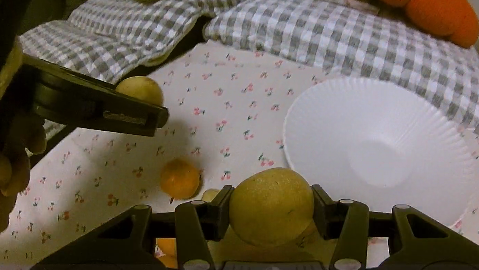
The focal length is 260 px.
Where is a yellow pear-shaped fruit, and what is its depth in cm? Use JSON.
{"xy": [272, 206], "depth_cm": 11.4}
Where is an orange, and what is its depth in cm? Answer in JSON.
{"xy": [180, 178], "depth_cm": 21.5}
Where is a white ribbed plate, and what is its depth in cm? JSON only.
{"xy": [376, 138], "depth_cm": 28.1}
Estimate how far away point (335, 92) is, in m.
0.29
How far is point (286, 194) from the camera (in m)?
0.12
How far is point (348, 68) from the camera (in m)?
0.36
